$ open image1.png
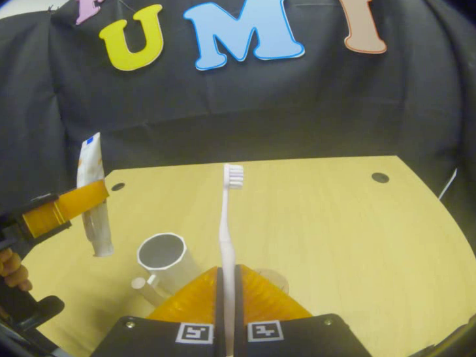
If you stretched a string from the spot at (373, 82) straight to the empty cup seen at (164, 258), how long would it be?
73.1 cm

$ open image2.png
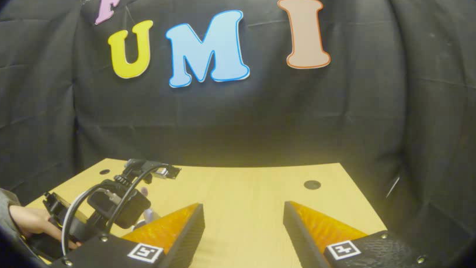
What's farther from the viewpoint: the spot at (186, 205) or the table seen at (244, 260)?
The spot at (186, 205)

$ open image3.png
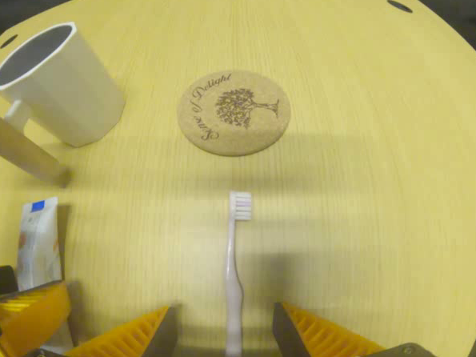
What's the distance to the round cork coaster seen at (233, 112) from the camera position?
19.2 cm

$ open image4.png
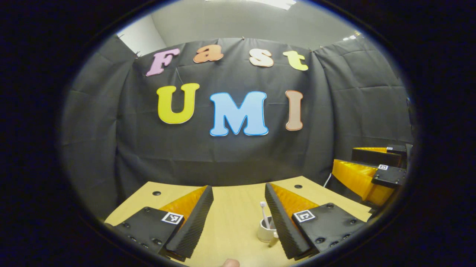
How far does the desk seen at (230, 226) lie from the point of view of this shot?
35.3 cm

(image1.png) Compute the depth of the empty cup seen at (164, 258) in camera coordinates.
30.2 cm

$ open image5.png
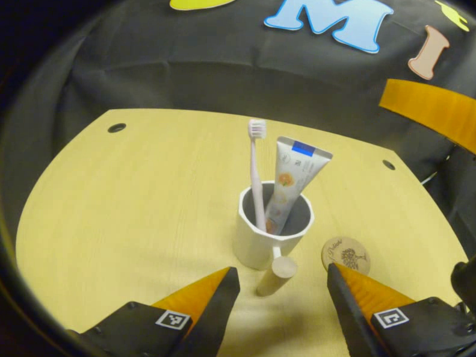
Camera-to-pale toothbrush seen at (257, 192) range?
20.9 cm

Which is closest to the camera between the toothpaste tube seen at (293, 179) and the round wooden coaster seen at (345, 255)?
The toothpaste tube

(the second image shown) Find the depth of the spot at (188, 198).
52.2 cm

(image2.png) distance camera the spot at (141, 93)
77.3 cm

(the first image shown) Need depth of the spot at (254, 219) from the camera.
43.5 cm

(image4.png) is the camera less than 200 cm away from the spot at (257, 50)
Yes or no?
Yes

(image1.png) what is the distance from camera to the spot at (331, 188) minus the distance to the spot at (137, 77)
-15.8 cm

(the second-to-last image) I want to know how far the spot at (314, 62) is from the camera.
74.0 cm

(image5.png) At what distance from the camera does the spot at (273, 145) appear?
50.8 cm

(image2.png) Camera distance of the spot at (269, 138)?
67.9 cm

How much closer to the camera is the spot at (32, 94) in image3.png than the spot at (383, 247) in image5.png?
16.9 cm

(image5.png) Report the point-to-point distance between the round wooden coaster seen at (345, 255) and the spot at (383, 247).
10.7 cm

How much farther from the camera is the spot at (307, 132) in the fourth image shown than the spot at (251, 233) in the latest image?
61.6 cm

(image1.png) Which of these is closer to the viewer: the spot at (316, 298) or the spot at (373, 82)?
The spot at (316, 298)

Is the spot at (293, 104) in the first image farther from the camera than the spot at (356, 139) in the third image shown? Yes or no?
Yes

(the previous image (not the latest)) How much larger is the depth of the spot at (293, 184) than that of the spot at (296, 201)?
63.9 cm

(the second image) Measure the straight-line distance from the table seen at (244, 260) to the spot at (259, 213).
16.3 cm

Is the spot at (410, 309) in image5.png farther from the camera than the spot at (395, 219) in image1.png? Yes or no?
No

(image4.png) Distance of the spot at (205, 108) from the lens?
70.6 cm

